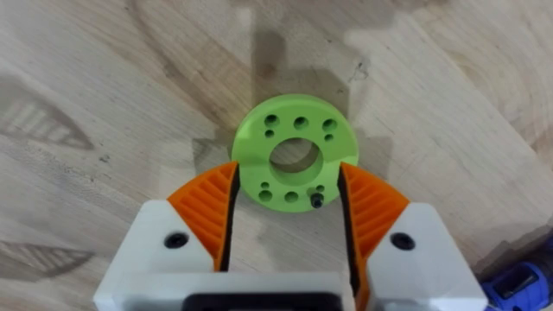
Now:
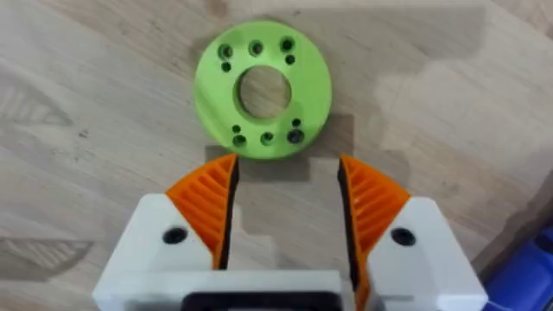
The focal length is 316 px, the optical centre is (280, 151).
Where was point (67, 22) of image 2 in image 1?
[109, 52]
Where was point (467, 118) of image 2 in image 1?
[452, 197]
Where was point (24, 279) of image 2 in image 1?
[13, 277]
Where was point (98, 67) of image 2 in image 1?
[133, 102]
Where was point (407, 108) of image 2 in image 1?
[409, 182]
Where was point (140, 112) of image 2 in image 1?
[168, 149]
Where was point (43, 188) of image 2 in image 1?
[50, 201]
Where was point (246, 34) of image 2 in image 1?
[295, 110]
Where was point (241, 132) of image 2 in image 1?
[269, 188]
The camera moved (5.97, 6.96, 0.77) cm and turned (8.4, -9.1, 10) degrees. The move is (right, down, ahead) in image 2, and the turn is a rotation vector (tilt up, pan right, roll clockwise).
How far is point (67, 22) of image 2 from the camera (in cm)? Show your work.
Match in image 1: (109, 52)
Lens distortion: small
Corrected for the turn = (109, 52) rotated by (-8.4, 9.1, -10) degrees = (164, 130)
Shift in y = 130 - 22 = 108 px
Pixels from centre = 130 - 151 = -21 px
Depth = (focal length × move down - pixels from centre × move ahead) / shift = (316 × 6.96 - (-21) × 0.77) / 108 = (2199.36 - (-16.17)) / 108 = 2215.53 / 108 = 20.5 cm
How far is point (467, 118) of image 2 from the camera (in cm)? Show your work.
Match in image 1: (452, 197)
Lens distortion: small
Corrected for the turn = (452, 197) rotated by (-8.4, 9.1, -10) degrees = (541, 213)
Shift in y = 213 - 118 = 95 px
Pixels from centre = 213 - 151 = 62 px
Depth = (focal length × move down - pixels from centre × move ahead) / shift = (316 × 6.96 - 62 × 0.77) / 95 = (2199.36 - 47.74) / 95 = 2151.62 / 95 = 22.6 cm
